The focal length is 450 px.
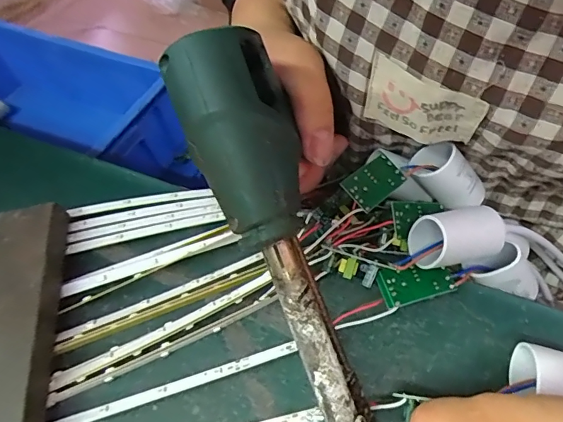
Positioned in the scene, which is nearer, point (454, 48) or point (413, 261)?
point (454, 48)

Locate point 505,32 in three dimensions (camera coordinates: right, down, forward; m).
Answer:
(0.092, -0.074, 0.165)

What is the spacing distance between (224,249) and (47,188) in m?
0.119

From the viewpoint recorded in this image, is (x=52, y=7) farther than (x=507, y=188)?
Yes

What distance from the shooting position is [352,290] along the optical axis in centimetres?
23.3

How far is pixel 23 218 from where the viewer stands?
0.853 feet

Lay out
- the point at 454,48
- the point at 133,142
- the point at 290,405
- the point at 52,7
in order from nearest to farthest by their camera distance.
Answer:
the point at 454,48 < the point at 290,405 < the point at 133,142 < the point at 52,7

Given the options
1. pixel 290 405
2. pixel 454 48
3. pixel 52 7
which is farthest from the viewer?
pixel 52 7

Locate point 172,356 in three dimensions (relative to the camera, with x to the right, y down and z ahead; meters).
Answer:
(-0.049, 0.068, 0.233)

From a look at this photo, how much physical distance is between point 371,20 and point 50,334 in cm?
20.9

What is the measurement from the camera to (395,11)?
0.193 m

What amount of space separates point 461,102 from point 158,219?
177 millimetres

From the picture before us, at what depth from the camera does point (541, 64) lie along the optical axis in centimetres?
16.7

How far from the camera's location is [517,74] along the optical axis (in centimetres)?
17.2

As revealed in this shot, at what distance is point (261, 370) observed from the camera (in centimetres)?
22.1

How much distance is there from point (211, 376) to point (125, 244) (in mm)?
91

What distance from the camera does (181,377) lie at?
225 millimetres

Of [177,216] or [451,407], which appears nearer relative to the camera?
[451,407]

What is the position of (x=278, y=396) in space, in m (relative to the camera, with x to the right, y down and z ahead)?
(0.001, 0.084, 0.214)

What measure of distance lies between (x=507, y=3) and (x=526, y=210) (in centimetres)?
16.2

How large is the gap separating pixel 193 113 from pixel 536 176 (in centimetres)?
17.4

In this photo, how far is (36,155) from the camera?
12.86 inches

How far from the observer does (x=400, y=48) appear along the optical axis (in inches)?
7.77
